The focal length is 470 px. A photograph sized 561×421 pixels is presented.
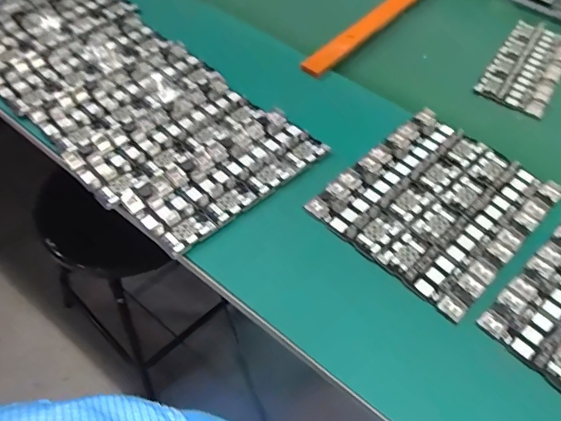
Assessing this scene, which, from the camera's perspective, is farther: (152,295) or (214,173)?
(152,295)

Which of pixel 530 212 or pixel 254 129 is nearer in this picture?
pixel 530 212

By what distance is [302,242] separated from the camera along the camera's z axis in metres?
0.50

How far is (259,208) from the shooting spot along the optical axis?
51.5 cm

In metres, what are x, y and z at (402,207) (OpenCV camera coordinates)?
(0.134, -0.003, 0.514)

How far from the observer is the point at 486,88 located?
2.163ft

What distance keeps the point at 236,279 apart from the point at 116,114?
0.27 metres

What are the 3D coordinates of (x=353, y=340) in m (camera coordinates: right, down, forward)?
(0.073, 0.130, 0.461)

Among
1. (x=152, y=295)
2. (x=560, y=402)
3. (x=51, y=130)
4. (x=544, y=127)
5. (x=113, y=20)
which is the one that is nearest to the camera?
(x=560, y=402)

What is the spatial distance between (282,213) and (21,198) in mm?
1430

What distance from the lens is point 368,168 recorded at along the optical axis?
55.0cm

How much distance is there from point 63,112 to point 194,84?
0.535ft

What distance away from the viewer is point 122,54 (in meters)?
0.68

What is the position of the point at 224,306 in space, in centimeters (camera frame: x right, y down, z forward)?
(-12.5, 22.0, 106.2)

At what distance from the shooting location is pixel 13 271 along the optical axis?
4.271ft

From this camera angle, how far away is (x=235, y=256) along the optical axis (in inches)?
19.25

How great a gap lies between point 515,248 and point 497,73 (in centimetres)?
31.4

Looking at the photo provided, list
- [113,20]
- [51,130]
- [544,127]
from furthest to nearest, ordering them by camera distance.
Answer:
[113,20] → [544,127] → [51,130]

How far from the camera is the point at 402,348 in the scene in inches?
17.60

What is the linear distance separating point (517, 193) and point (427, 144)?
0.12 m

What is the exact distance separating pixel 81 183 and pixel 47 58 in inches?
9.27

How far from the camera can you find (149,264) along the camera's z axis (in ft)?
2.71

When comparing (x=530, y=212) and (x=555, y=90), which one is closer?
(x=530, y=212)
